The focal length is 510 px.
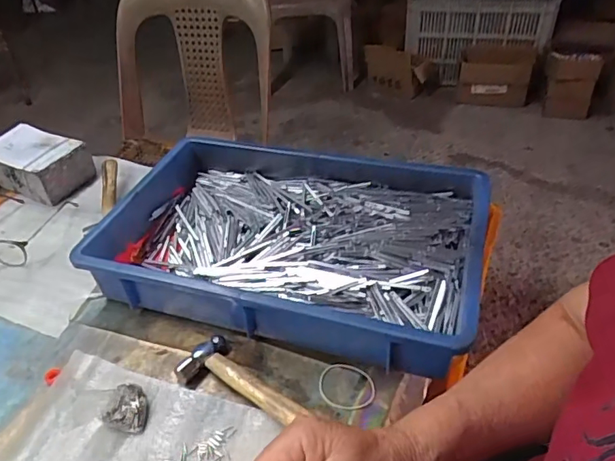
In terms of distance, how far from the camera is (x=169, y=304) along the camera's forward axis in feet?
1.803

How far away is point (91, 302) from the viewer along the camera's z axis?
59.0 centimetres

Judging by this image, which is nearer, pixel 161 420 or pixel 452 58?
pixel 161 420

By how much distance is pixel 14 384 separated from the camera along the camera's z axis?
506 mm

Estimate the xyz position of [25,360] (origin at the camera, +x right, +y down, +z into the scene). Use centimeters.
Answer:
(-30.4, 14.1, 52.9)

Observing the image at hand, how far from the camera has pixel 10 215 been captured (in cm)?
71.0

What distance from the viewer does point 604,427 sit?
0.267 metres

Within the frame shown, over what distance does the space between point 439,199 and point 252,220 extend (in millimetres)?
234

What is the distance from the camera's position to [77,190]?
2.485 ft

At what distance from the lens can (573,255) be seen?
1.280m

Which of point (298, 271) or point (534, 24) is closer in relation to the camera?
point (298, 271)

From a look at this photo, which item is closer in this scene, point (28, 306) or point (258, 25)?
point (28, 306)

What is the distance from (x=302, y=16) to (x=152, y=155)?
3.060ft

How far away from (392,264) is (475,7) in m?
1.394

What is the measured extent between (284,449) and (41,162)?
1.959 ft

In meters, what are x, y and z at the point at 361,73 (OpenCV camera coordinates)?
(0.195, -0.573, 1.884)

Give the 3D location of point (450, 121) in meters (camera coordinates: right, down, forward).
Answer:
(0.472, -0.364, 1.741)

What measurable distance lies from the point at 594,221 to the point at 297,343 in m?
1.130

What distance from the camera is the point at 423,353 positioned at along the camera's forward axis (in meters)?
0.459

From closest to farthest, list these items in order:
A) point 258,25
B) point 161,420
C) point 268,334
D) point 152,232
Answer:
point 161,420 → point 268,334 → point 152,232 → point 258,25

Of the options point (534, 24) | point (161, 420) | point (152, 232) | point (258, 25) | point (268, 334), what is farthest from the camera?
point (534, 24)

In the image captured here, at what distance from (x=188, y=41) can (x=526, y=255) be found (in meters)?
0.945

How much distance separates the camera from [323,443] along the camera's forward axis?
11.61 inches
